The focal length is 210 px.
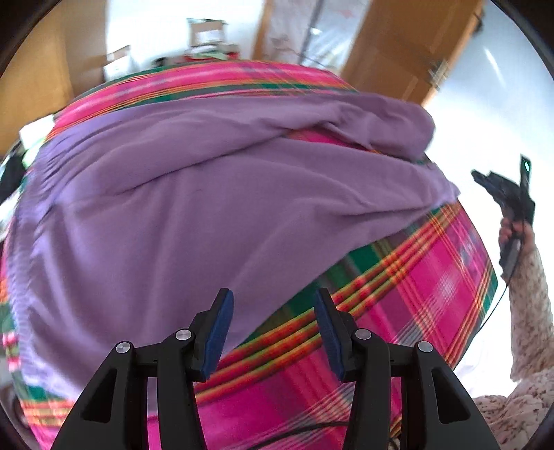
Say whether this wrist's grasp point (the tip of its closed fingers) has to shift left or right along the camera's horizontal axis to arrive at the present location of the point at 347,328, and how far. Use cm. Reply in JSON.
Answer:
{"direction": "right", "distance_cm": 3.0}

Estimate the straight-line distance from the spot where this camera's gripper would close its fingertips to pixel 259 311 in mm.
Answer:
29

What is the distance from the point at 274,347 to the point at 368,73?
1.693 metres

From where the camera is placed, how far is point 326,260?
0.595ft

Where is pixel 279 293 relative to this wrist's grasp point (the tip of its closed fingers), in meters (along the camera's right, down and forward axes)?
(0.003, 0.008, 0.027)

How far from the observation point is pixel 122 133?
0.648 ft

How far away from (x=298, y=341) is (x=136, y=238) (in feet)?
0.498

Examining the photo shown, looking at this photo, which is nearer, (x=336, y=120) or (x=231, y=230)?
(x=231, y=230)

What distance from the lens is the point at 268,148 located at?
22.7 centimetres

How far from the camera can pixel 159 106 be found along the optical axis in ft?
0.798

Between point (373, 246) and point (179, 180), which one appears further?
point (373, 246)

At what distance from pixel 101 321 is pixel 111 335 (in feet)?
0.044

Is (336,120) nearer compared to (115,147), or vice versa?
(115,147)

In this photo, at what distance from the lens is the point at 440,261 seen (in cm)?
22.8

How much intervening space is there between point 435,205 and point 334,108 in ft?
0.725

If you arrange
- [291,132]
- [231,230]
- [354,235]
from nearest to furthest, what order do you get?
1. [231,230]
2. [354,235]
3. [291,132]

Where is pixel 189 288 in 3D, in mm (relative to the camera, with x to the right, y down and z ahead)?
(-62, 36, 141)

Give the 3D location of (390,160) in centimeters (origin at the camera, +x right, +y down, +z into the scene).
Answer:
(15.6, -10.6, 24.8)

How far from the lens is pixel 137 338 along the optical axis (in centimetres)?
11.5

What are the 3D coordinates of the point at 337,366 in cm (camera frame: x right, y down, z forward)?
(2.3, 4.9, 6.8)

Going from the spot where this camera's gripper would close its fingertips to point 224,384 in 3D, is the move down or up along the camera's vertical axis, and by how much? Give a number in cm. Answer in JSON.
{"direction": "down", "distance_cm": 6.9}

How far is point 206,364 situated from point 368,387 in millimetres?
56

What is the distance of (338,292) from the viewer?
0.177m

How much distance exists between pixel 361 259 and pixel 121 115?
0.378 m

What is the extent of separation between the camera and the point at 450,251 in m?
0.242

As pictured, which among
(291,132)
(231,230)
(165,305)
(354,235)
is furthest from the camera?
(291,132)

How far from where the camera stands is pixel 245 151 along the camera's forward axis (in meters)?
0.218
